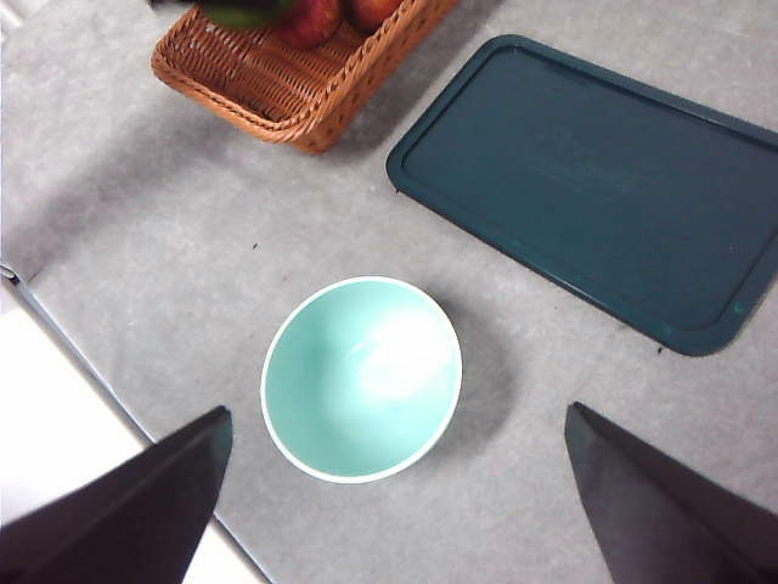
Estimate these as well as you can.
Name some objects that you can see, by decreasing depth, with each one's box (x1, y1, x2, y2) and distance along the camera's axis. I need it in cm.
- brown wicker basket: [152, 0, 456, 153]; 49.5 cm
- mint green bowl: [260, 276, 462, 483]; 37.0 cm
- dark green tray: [388, 35, 778, 355]; 36.3 cm

